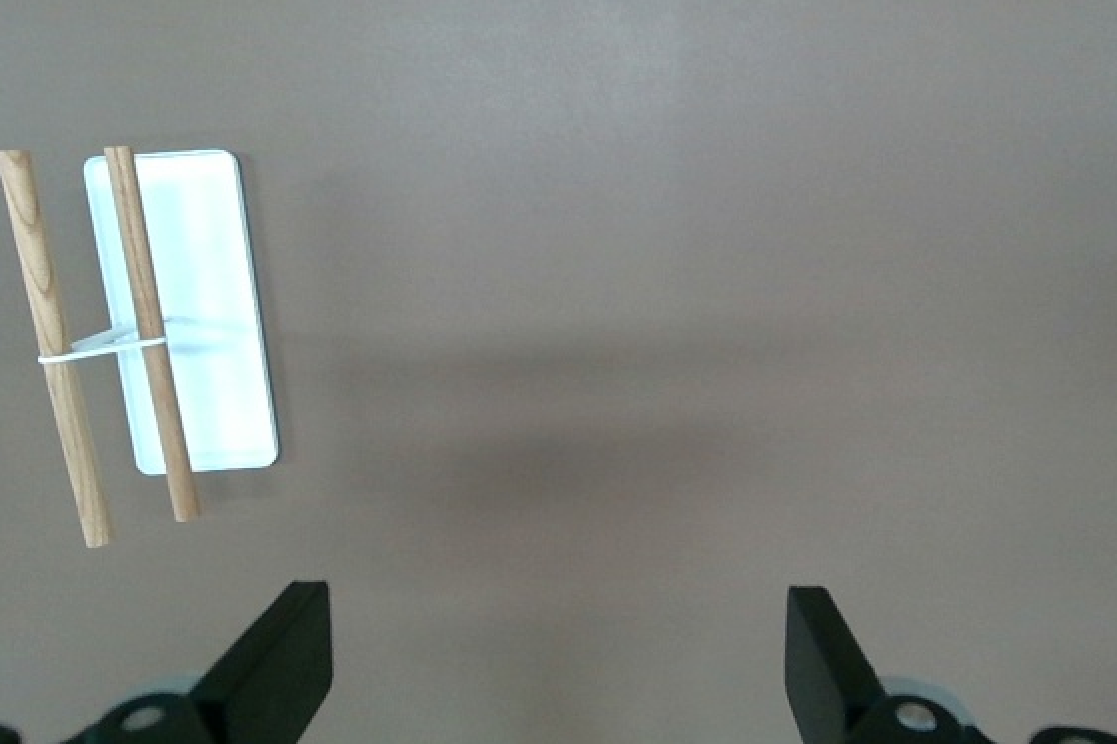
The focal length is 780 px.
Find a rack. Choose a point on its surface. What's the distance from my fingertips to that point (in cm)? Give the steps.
Where the fingertips would meet: at (563, 601), depth ≈ 16.4 cm
Rack: at (156, 319), depth ≈ 47.0 cm
Ahead = object depth − fingertip depth = 47.0 − 16.4 = 30.6 cm
Right of the fingertips ≈ -26.8 cm
Down from the fingertips ≈ -5.6 cm
Total distance = √(ahead² + right² + down²) = √(30.6² + (-26.8)² + (-5.6)²) = 41.1 cm
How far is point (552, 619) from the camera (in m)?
0.630
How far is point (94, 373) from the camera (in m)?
0.575
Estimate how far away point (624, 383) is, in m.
0.597
